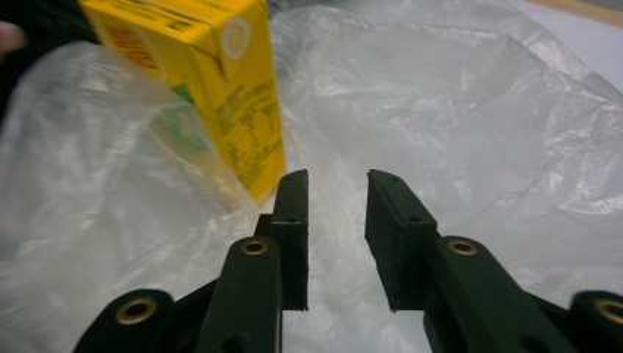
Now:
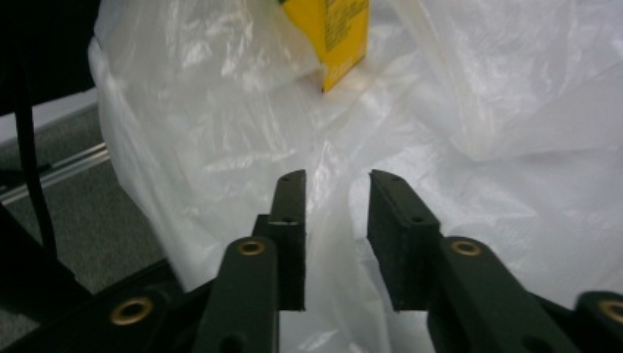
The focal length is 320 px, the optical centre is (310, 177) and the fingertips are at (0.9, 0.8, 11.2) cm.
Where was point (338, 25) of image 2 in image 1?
[252, 171]
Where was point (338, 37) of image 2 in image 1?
[253, 178]
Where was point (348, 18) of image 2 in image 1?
[262, 160]
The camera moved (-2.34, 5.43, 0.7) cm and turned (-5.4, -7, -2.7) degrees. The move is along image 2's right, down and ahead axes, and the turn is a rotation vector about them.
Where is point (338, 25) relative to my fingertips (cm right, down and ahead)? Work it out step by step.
In image 1: (252, 171)
Lens distortion: small
With the camera's turn undone = (252, 171) rotated by (5.4, 7, 2.7) degrees = (293, 139)
Shift in y = 139 - 25 = 114 px
Pixels from centre = 139 - 177 = -38 px
Depth = (focal length * move down - pixels from centre * move ahead) / shift = (320 * 5.43 - (-38) * 0.7) / 114 = (1737.6 - (-26.6)) / 114 = 1764.2 / 114 = 15.5 cm
Right of the camera = (x - centre x) * depth / focal length = (338 - 310) * 15.5 / 320 = 1.4 cm
Down from the camera = (y - centre y) * depth / focal length = (25 - 177) * 15.5 / 320 = -7.4 cm
From the fingertips = (right, down, depth) - fingertips = (1.4, -7.4, 15.5) - (0.9, 0.8, 11.2) = (0.5, -8.2, 4.3) cm
Would the fingertips close on that exact spot? no
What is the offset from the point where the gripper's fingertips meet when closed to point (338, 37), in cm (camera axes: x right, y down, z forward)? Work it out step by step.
In image 1: (253, 178)
Lens distortion: small
With the camera's turn undone = (253, 178) rotated by (5.4, 7, 2.7) degrees = (293, 146)
Shift in y = 146 - 37 = 109 px
Pixels from centre = 146 - 177 = -31 px
Depth = (focal length * move down - pixels from centre * move ahead) / shift = (320 * 5.43 - (-31) * 0.7) / 109 = (1737.6 - (-21.7)) / 109 = 1759.3 / 109 = 16.1 cm
Right of the camera = (x - centre x) * depth / focal length = (338 - 310) * 16.1 / 320 = 1.4 cm
Down from the camera = (y - centre y) * depth / focal length = (37 - 177) * 16.1 / 320 = -7.0 cm
From the fingertips = (right, down, depth) - fingertips = (1.4, -7.0, 16.1) - (0.9, 0.8, 11.2) = (0.5, -7.8, 4.9) cm
Would the fingertips close on that exact spot? no
